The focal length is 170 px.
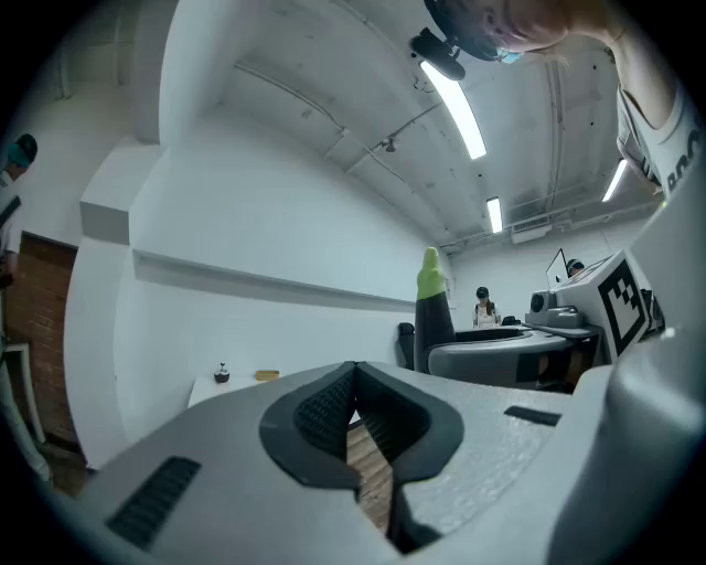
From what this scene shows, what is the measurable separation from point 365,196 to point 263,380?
2.527 metres

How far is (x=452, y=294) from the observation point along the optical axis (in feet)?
13.877

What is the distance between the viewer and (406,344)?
2281mm

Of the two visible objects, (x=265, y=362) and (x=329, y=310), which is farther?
(x=329, y=310)

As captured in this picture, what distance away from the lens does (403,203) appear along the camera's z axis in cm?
286.3

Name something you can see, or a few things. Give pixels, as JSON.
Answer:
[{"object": "eggplant", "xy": [432, 308]}]

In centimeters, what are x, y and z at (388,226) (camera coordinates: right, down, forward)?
(54.0, -87.1, 259.1)

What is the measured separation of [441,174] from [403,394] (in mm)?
3301

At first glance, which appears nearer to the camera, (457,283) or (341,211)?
(341,211)

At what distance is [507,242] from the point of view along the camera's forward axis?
3.617 m

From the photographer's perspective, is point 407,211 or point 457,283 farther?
point 457,283

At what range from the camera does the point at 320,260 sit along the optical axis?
155.9 cm

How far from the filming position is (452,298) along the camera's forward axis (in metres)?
4.172

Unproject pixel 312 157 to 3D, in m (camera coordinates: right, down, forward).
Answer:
(-0.535, -1.547, 1.774)

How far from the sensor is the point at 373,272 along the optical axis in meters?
2.068

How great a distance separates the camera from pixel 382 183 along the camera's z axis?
243.9 centimetres

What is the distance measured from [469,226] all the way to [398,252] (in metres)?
2.565

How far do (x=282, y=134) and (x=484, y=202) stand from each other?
151.11 inches
